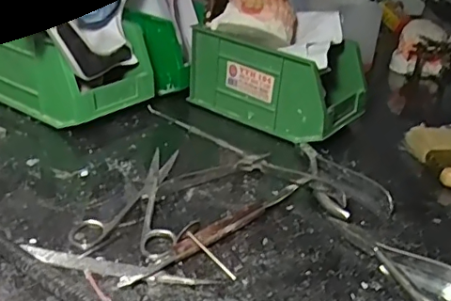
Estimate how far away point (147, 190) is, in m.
0.402
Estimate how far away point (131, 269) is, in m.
0.332
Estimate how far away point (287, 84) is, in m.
0.523
